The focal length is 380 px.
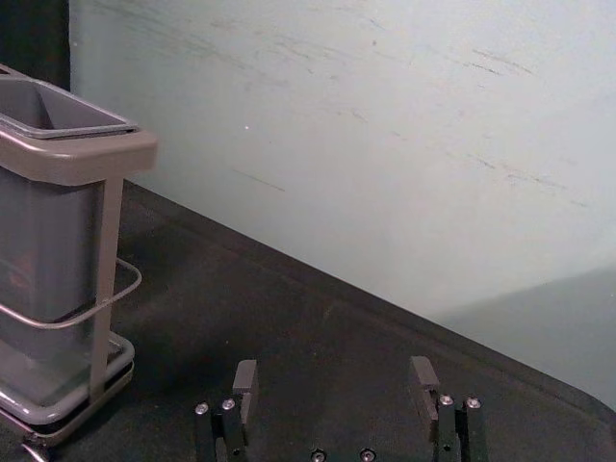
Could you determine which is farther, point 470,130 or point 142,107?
point 142,107

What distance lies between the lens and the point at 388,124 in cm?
64.3

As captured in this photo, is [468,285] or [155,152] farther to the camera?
[468,285]

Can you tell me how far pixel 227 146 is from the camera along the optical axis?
0.753 meters

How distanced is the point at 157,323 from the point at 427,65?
0.538 meters

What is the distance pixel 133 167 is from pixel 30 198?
0.039 metres

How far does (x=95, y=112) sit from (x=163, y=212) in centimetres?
28.7

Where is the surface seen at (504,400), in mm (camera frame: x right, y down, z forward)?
(184, 157, 349)

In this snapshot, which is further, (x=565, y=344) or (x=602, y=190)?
(x=565, y=344)

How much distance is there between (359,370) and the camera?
0.327 m

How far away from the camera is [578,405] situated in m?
0.371

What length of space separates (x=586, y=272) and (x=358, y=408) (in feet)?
1.773

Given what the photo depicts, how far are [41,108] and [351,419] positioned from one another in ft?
0.916

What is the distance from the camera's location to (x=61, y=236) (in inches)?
6.13

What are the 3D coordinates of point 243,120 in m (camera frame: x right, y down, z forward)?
(-0.123, -0.212, 0.723)

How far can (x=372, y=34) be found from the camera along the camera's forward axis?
60.1 centimetres

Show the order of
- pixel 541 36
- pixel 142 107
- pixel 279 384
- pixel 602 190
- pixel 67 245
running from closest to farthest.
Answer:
pixel 67 245 < pixel 279 384 < pixel 541 36 < pixel 602 190 < pixel 142 107

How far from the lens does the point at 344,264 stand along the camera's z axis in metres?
0.769

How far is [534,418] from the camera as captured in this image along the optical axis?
0.343m

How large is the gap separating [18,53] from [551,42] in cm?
92.0

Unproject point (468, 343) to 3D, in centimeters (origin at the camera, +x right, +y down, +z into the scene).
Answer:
(16.9, 11.7, 39.7)

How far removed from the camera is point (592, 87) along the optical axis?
53.2 centimetres

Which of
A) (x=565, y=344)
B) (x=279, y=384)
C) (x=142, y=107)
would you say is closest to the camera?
(x=279, y=384)
